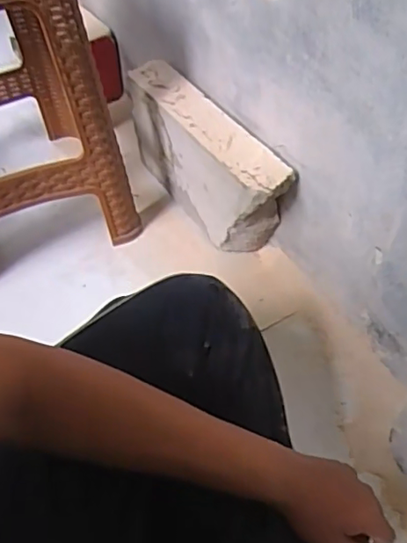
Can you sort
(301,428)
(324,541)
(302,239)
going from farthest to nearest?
1. (302,239)
2. (301,428)
3. (324,541)

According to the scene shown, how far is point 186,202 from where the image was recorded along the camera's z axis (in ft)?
3.24

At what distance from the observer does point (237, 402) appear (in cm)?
54.6

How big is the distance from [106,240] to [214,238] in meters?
0.18

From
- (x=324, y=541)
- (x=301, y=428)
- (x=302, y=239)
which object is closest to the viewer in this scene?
(x=324, y=541)

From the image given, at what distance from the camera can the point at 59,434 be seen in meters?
0.46

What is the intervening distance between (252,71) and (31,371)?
1.777ft

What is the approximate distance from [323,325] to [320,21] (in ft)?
1.37

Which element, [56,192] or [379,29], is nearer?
[379,29]

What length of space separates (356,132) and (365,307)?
24.6 centimetres

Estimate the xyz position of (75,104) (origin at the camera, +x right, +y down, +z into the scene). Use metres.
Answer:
(-0.176, -0.235, 0.804)

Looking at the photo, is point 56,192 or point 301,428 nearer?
point 301,428

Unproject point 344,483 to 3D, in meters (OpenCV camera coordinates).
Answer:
(0.137, 0.204, 0.535)

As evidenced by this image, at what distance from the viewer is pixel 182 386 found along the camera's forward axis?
0.55 meters

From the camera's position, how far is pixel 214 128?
33.19 inches

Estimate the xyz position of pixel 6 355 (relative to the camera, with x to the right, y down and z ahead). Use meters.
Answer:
(-0.145, 0.063, 0.437)

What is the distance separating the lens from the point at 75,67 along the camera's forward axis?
776 mm

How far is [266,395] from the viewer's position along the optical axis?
1.913 feet

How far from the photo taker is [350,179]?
2.204 ft

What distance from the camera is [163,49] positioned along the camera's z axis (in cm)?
105.3

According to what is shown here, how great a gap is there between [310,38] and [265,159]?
187 mm

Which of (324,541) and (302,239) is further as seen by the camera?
(302,239)

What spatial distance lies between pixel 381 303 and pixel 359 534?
293mm
